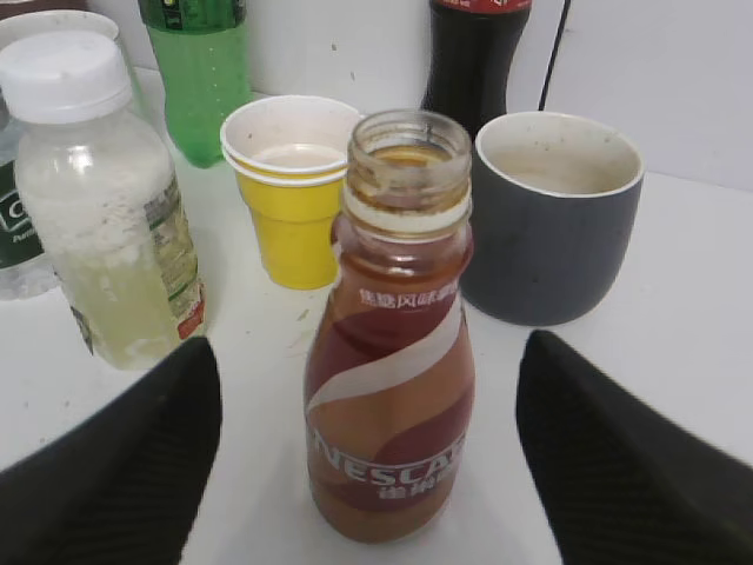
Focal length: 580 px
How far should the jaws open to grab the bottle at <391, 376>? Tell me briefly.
About 4.1 cm across.
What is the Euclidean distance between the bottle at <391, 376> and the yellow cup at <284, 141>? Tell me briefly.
Straight line: 18.8 cm.
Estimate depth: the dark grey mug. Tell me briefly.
About 31.0 cm.
